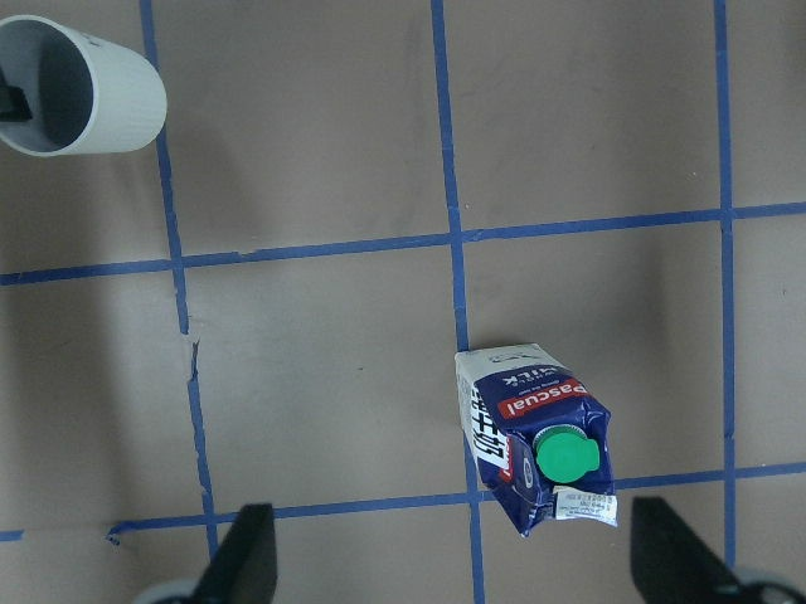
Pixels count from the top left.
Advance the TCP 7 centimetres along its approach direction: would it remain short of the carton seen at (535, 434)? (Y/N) Y.
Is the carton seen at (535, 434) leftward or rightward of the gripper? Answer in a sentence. The carton seen at (535, 434) is positioned to the gripper's right.
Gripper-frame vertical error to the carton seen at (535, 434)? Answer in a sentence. The TCP, moving up or down in the gripper's own frame to center on the carton seen at (535, 434), needs to go 4.1 centimetres down.
